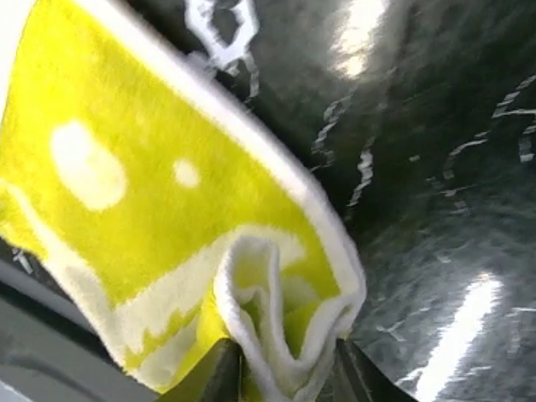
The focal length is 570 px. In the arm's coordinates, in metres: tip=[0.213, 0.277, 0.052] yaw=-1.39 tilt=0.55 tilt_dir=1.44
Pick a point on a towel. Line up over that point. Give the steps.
Towel: at (98, 154)
Spot straight below the gripper: (285, 351)
Gap right in the image ≈ -0.092 m
Gap up in the image ≈ 0.018 m
Image right, in the arm's axes = (cos(yaw), sin(yaw)) = (cos(-1.39), sin(-1.39)) = (0.180, -0.984)
Image up, in the arm's axes = (-sin(yaw), cos(yaw)) = (0.984, 0.180)
Move = gap right × image right + gap up × image up = -0.092 × (0.180, -0.984) + 0.018 × (0.984, 0.180) = (0.001, 0.094) m
Target = tip + move = (0.213, 0.277) + (0.001, 0.094) = (0.214, 0.371) m
Length of the move = √(0.001² + 0.094²) = 0.094 m
Lined up to begin with (within 0.02 m)? 0.094 ≥ 0.02, so no
